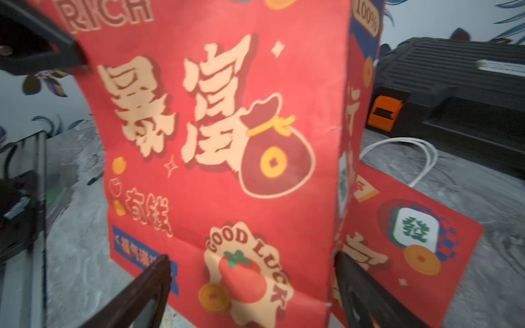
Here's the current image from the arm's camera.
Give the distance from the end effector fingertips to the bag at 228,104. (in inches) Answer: 3.1 in
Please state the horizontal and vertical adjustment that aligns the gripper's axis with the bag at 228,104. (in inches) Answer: 0.5 in to the left / 2.8 in up
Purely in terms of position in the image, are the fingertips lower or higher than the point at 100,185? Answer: lower
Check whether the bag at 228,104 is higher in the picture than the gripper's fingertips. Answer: yes
